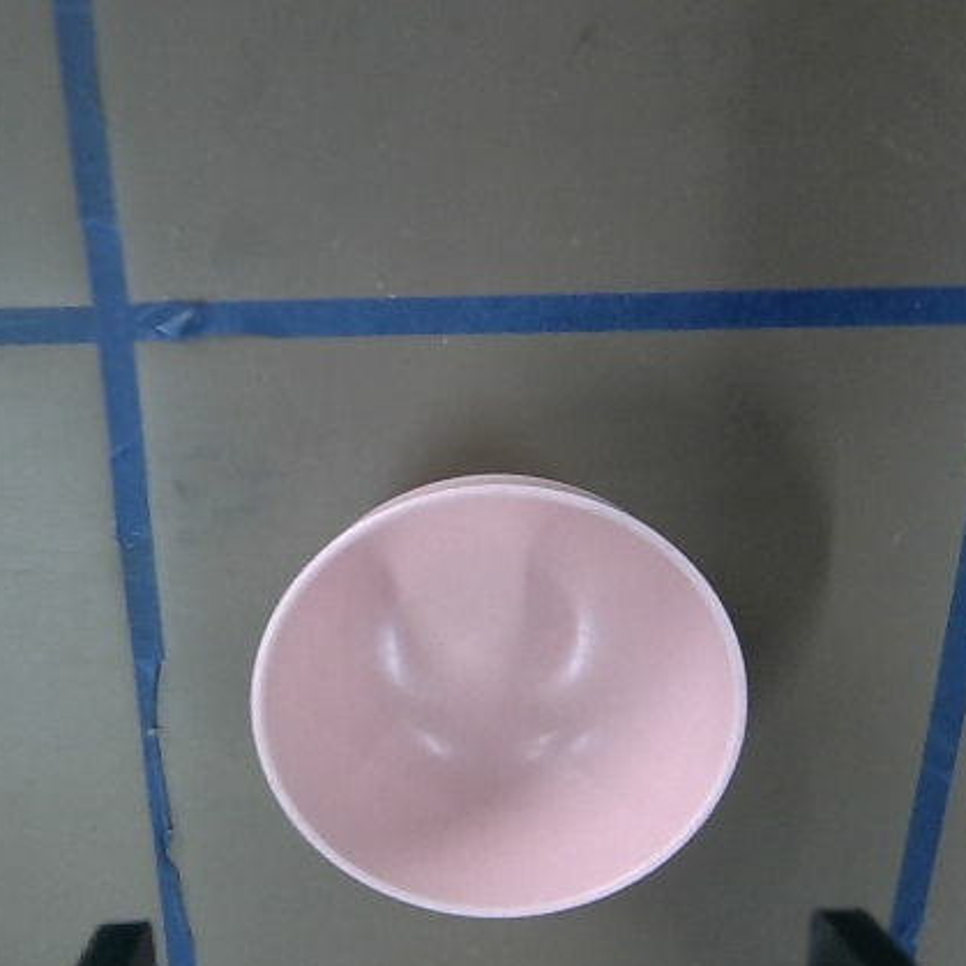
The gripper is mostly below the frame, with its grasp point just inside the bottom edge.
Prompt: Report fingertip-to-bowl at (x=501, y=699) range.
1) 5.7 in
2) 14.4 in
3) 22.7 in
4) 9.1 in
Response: 1

